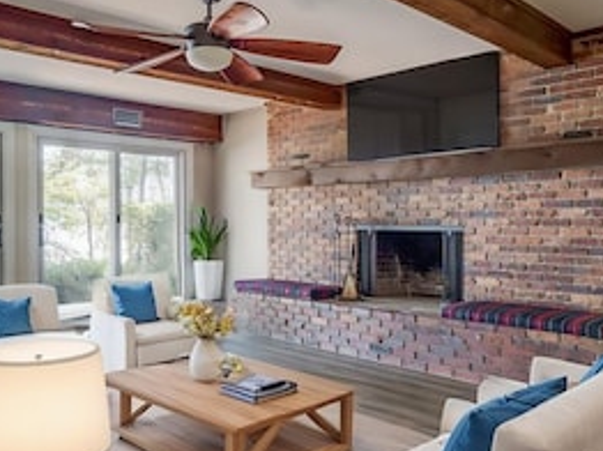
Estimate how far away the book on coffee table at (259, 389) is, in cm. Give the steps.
Opposite edges: (223, 394), (294, 380)
Actual span ≈ 36.9 cm
Span in the image = √((294 − 223)² + (394 − 380)²) = 72 px
Focal length ≈ 600 px
Distance from the camera = focal length × actual span ÷ span in the image = 600 × 36.9 ÷ 72 = 307.5 cm
